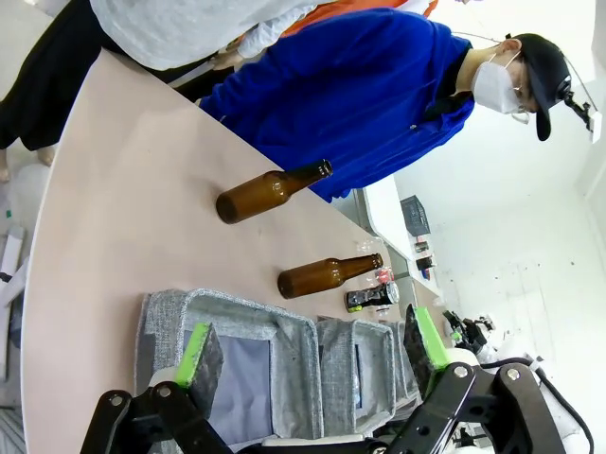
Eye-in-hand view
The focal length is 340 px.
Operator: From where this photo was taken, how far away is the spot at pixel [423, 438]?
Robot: 7.0 cm
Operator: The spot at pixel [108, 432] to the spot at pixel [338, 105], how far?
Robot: 66.0 cm
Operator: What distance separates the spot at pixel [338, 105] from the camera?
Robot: 64.3 cm
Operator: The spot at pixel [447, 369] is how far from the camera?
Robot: 9.2 cm
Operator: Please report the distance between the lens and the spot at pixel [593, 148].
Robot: 216.6 cm
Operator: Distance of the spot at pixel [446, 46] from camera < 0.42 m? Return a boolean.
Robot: false
